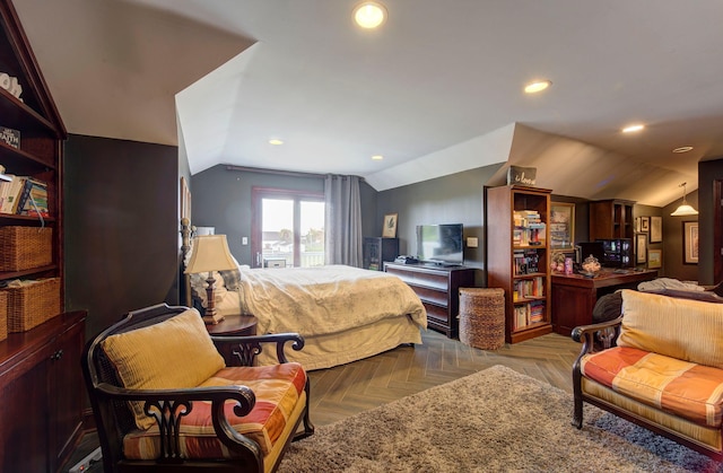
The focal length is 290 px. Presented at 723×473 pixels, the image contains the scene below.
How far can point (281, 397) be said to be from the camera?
142cm

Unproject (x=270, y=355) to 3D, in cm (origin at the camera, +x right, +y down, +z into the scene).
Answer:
(-82, 106, 264)

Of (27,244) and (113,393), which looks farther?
(27,244)

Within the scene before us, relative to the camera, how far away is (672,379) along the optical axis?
1615mm

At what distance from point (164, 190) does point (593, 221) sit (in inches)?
256

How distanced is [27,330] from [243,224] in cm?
355

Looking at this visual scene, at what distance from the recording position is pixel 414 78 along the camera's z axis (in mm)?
2188

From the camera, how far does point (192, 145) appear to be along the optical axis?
10.4 feet

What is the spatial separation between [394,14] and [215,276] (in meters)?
2.30

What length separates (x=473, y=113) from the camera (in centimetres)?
283

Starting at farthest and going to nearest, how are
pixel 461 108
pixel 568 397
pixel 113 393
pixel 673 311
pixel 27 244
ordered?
pixel 461 108, pixel 568 397, pixel 673 311, pixel 27 244, pixel 113 393

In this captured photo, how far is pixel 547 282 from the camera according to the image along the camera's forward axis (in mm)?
3906

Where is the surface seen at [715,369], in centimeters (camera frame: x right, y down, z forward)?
(205, 77, 170)

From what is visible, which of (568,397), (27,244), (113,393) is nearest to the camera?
(113,393)

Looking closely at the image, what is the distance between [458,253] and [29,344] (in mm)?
3888

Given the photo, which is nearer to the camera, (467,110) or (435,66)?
(435,66)

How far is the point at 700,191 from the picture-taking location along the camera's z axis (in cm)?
451

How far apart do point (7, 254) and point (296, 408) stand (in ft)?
5.48

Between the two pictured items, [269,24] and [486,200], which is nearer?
[269,24]

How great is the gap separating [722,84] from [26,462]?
4.88m

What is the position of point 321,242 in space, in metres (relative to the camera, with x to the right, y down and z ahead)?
(-0.78, 0.11, 5.71)

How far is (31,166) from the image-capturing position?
5.88 feet

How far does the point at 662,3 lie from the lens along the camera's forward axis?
4.85ft
